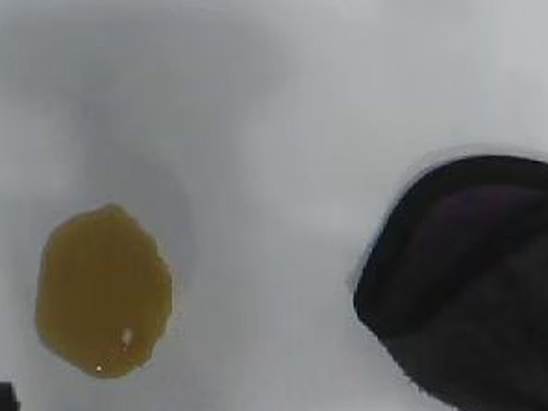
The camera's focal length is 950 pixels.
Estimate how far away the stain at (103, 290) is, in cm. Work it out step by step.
Actual size ≈ 5.4 cm
Opposite edges: (103, 206), (103, 376)
Apparent size = 376 − 206 = 170 px
Distance = focal length × actual size / apparent size = 950 × 5.4 / 170 = 30.2 cm
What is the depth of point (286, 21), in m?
0.299
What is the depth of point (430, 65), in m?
0.284
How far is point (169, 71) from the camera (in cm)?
30.9
